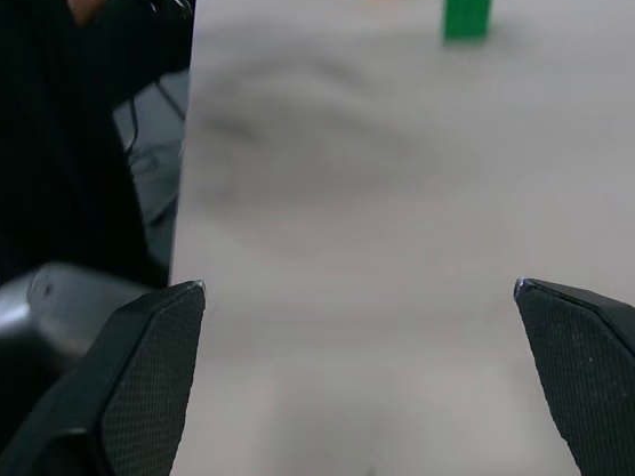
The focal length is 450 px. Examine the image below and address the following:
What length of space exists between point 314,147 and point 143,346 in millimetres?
189

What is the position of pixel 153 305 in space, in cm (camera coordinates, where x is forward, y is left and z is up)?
(7.6, 2.8, -1.1)

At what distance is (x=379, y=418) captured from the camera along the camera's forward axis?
131mm

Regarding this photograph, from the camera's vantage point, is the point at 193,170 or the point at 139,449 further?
the point at 193,170

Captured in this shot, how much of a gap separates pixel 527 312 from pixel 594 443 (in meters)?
0.029

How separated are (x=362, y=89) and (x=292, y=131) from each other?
0.196 feet

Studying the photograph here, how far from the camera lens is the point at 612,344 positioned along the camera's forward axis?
0.068 meters

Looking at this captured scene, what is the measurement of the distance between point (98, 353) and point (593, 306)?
0.261 feet

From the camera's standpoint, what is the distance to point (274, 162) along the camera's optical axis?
238 millimetres

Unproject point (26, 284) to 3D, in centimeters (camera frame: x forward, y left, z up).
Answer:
(35.4, 23.0, -3.7)

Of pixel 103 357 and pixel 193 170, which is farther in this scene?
pixel 193 170

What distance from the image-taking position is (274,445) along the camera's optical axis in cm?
12.7

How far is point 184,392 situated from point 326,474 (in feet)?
0.198

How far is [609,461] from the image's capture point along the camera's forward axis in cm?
6.9

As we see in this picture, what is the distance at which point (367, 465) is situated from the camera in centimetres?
12.3

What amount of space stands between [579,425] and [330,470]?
70 mm

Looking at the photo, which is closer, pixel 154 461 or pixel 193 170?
pixel 154 461

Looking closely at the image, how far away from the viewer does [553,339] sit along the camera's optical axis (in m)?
0.085

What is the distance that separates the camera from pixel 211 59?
0.348 m

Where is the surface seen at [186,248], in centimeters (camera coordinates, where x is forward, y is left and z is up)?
(19.9, 5.8, -0.5)

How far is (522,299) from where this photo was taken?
0.322 feet
